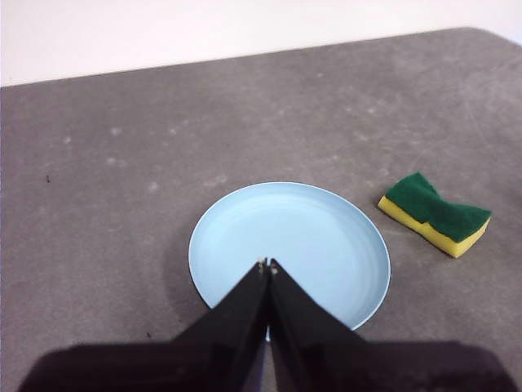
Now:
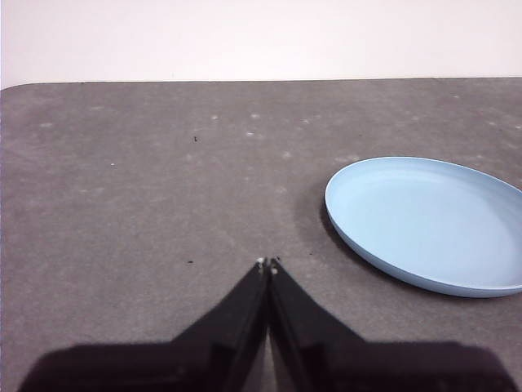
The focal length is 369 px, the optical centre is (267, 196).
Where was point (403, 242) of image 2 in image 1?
hidden
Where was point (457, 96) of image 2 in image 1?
[320, 75]
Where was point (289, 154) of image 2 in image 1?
[156, 186]
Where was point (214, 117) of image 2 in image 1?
[68, 139]
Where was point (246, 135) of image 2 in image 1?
[107, 164]
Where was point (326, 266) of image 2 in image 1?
hidden
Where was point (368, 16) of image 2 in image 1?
out of view
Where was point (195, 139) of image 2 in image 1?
[47, 179]
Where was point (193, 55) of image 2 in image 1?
[31, 53]
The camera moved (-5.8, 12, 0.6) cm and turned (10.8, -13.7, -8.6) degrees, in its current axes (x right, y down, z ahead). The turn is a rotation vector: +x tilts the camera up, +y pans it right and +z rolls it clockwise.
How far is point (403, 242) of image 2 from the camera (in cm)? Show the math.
Match in image 1: hidden, so can't triangulate
Depth ≈ 33.1 cm
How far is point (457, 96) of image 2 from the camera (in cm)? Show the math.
Match in image 1: (320, 75)
Lens distortion: small
Corrected for the turn = (320, 75) rotated by (-10.8, 13.7, 8.6) degrees = (424, 159)
Disparity in y = 159 - 96 = 63 px
Pixels from centre = 159 - 196 = -37 px
Depth = (focal length * move down - pixels from centre * move ahead) / disparity = (369 * 12 - (-37) * 0.6) / 63 = (4428 - (-22.2)) / 63 = 4450.2 / 63 = 70.6 cm
